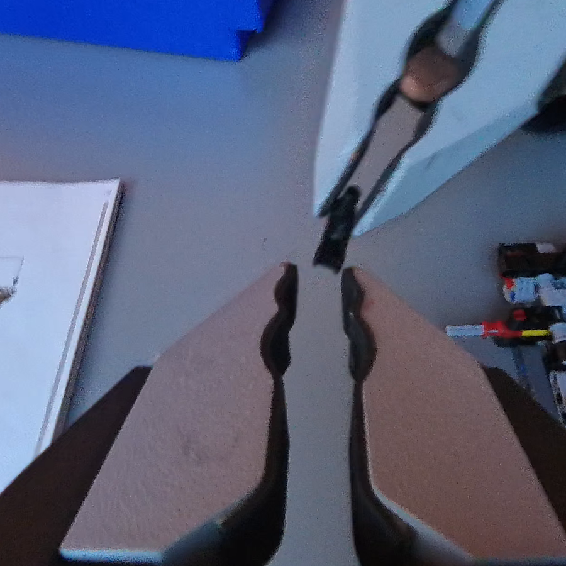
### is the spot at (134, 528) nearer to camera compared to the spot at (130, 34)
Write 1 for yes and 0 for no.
1

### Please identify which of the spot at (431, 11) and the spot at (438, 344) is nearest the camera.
the spot at (438, 344)

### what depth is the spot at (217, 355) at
around 9.8 cm

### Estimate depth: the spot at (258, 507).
around 6.9 cm

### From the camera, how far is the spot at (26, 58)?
around 35.6 cm

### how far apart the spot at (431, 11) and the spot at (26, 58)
around 30.1 cm

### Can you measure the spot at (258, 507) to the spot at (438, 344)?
around 4.9 cm

